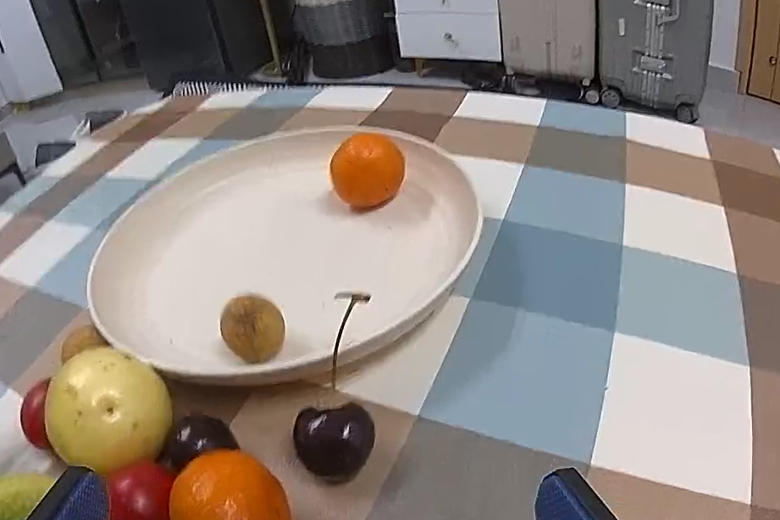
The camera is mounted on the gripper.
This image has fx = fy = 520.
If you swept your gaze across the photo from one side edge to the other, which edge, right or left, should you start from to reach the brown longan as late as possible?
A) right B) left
A) right

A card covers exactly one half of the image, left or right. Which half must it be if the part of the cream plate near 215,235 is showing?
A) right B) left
A) right

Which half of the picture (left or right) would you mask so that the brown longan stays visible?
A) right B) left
A) right

